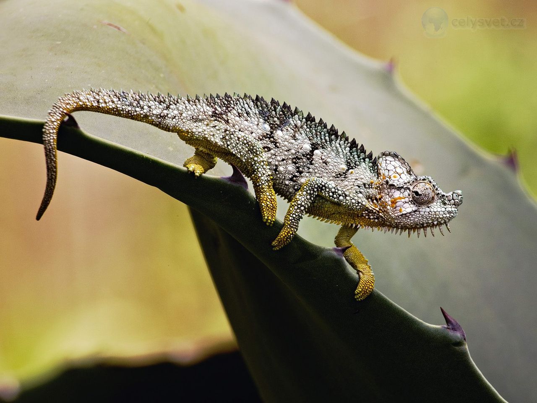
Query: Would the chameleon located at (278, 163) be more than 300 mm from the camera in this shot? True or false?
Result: False.
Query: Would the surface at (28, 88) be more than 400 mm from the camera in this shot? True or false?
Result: False.
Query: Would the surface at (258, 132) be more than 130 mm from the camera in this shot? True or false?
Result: True.
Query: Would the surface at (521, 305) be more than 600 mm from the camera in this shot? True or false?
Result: False.
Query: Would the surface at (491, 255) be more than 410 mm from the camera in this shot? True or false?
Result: False.
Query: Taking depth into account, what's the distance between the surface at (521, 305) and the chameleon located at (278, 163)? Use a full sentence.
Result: The distance from the surface at (521, 305) to the chameleon located at (278, 163) is 4.4 in.
